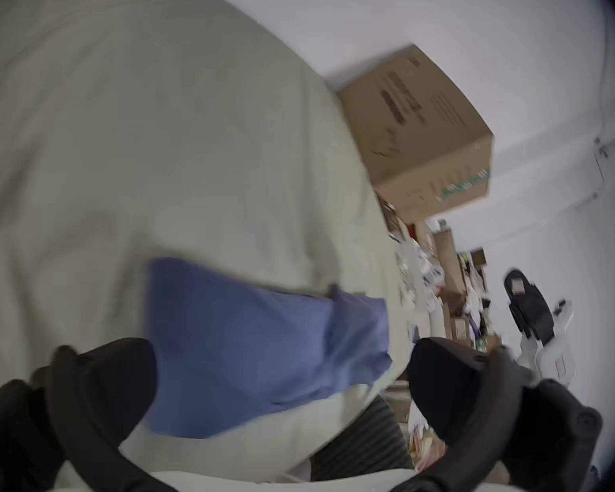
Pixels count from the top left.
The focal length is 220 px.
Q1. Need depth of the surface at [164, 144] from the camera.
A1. 18.4 centimetres.

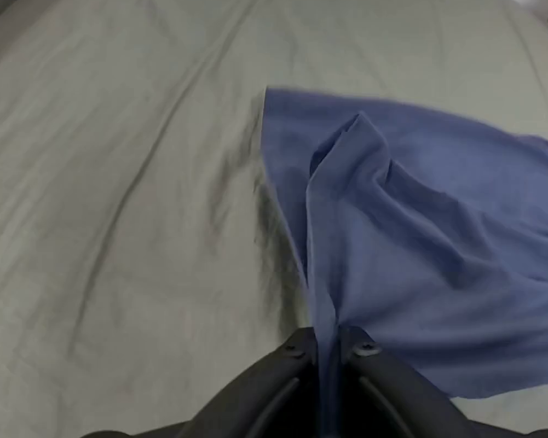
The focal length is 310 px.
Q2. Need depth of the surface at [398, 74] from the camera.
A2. 32.5 centimetres.

